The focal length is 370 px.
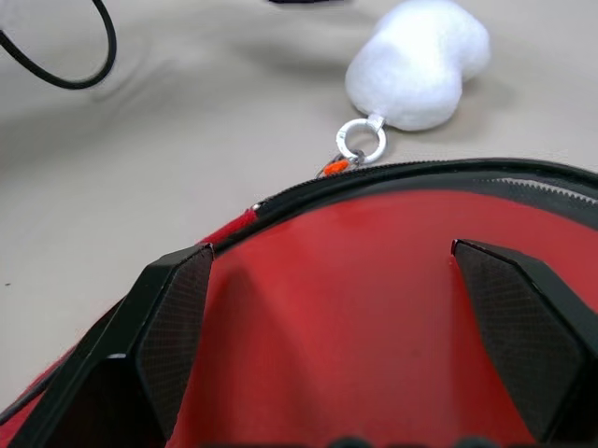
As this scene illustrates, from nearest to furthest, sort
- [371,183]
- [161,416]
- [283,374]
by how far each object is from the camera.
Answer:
1. [161,416]
2. [283,374]
3. [371,183]

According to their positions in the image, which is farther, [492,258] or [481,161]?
[481,161]

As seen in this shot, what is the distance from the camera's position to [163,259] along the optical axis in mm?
82

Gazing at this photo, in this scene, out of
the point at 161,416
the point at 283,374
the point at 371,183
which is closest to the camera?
the point at 161,416

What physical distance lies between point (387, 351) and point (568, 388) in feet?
0.12

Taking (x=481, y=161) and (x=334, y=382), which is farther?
(x=481, y=161)

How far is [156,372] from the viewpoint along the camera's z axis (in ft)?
0.21

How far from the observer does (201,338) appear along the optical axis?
9.8cm

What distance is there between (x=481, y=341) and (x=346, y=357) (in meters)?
0.03

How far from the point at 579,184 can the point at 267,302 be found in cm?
11.0

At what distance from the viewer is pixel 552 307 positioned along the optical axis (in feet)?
0.21

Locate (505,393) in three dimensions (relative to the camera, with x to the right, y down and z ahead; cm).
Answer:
(4.9, 3.9, 8.4)

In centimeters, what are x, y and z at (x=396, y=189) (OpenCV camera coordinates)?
(3.5, -1.2, 12.5)

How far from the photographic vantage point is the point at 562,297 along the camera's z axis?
0.07 metres

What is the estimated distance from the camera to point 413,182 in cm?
12.7

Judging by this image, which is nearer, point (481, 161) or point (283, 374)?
point (283, 374)

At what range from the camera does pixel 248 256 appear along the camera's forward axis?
0.367 ft

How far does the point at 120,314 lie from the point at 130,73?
206mm

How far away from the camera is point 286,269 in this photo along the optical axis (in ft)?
0.35

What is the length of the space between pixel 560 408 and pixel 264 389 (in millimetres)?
60

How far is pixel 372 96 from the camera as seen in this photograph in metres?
0.16

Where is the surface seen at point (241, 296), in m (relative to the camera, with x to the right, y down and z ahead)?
(-0.015, 0.020, 0.103)
